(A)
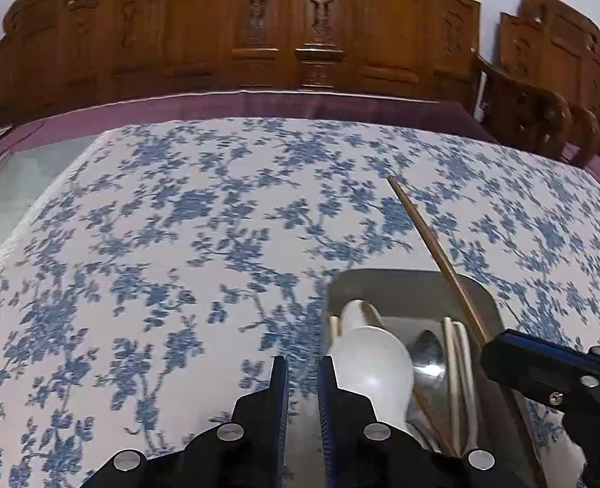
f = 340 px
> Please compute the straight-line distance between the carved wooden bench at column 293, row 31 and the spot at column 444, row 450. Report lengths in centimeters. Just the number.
121.1
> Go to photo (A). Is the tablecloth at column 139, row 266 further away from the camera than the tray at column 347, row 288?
Yep.
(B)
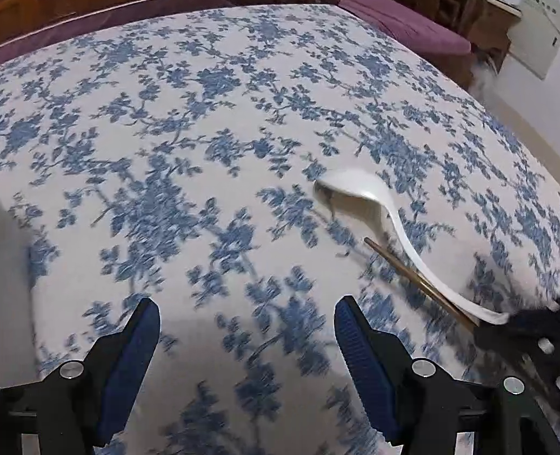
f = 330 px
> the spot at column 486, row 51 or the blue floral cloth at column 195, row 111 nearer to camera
blue floral cloth at column 195, row 111
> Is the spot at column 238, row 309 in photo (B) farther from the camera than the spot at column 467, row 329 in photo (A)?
Nope.
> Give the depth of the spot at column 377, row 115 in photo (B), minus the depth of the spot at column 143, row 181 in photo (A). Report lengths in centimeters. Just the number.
-6.2
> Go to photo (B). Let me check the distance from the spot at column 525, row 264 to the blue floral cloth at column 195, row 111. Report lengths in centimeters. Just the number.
34.9
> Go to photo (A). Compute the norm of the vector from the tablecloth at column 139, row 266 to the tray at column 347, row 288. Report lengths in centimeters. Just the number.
19.1
